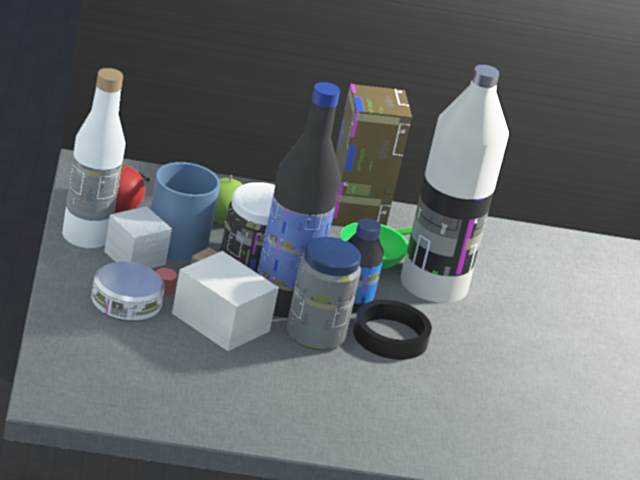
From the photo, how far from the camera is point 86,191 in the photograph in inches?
108.89

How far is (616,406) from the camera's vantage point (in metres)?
2.72

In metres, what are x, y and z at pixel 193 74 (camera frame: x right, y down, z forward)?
(-0.187, -0.245, 3.327)

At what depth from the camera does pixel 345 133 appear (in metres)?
2.93

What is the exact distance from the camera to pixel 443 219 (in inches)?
109.77

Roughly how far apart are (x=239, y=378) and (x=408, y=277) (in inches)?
12.84

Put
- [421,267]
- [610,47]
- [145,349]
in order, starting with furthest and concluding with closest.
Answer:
[610,47]
[421,267]
[145,349]

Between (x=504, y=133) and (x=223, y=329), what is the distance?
1.388 feet

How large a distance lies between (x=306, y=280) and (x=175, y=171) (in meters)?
0.28

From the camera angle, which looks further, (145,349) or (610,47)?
(610,47)

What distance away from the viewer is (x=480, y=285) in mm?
2903

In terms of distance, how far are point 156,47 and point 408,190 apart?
447 mm

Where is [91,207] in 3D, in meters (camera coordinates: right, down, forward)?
(-0.282, -0.040, 2.777)

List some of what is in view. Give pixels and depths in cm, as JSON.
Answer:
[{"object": "cylinder", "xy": [168, 280], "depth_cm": 273.7}, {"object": "cube", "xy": [138, 238], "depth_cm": 275.0}]

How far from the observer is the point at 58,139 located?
4.32m

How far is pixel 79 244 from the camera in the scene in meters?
2.81

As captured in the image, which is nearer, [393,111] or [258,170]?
[393,111]

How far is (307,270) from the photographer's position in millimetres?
2660
